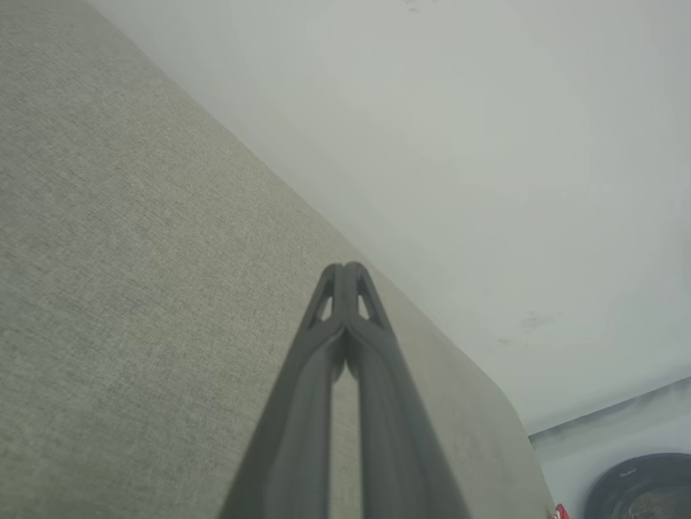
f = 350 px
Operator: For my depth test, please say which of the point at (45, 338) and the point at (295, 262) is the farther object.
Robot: point at (295, 262)
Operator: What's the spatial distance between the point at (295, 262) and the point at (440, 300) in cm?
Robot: 54.5
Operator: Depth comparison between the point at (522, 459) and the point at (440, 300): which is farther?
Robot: point at (440, 300)
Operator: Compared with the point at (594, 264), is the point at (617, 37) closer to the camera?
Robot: yep
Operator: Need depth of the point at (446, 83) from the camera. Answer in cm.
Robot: 53.8
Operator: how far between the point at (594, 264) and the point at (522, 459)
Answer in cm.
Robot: 46.8
